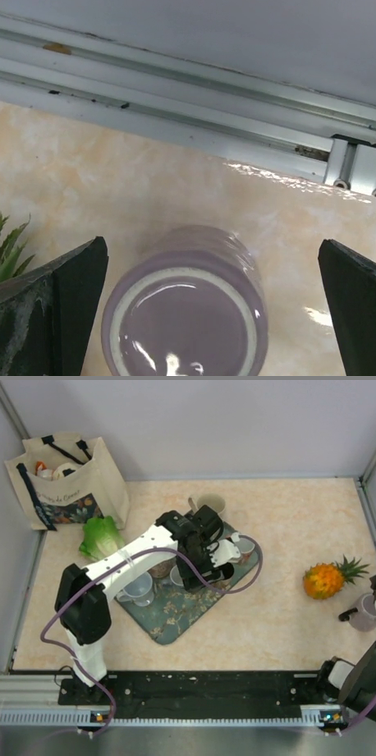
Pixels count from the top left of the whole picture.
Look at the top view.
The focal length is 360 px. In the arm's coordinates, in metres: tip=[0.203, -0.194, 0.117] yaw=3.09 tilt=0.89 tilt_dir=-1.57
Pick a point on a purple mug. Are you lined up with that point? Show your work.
Purple mug: at (184, 314)
Where the gripper would land if it went straight down: (225, 230)
Gap right in the picture ≈ -0.014 m
Gap up in the picture ≈ -0.034 m
Picture right, in the arm's axes = (cos(yaw), sin(yaw)) = (cos(3.09), sin(3.09)) = (-0.999, 0.052)
Picture up, in the arm's axes = (-sin(yaw), cos(yaw)) = (-0.052, -0.999)
Move = gap right · picture right + gap up · picture up = -0.014 · (-0.999, 0.052) + (-0.034) · (-0.052, -0.999) = (0.016, 0.033) m
New position = tip + move = (0.203, -0.194) + (0.016, 0.033) = (0.219, -0.161) m
Distance to move = √(0.016² + 0.033²) = 0.037 m
Lined up (within 0.02 m)? 0.037 ≥ 0.02, so no
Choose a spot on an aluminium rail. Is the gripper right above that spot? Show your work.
Aluminium rail: at (203, 122)
Where the gripper would land if it went straight down: (225, 230)
Gap right in the picture ≈ -0.017 m
Gap up in the picture ≈ 0.079 m
Picture right, in the arm's axes = (cos(yaw), sin(yaw)) = (cos(3.09), sin(3.09)) = (-0.999, 0.052)
Picture up, in the arm's axes = (-sin(yaw), cos(yaw)) = (-0.052, -0.999)
Move = gap right · picture right + gap up · picture up = -0.017 · (-0.999, 0.052) + 0.079 · (-0.052, -0.999) = (0.013, -0.080) m
New position = tip + move = (0.203, -0.194) + (0.013, -0.080) = (0.216, -0.274) m
Distance to move = √(0.013² + (-0.080)²) = 0.081 m
Lined up (within 0.02 m)? 0.081 ≥ 0.02, so no
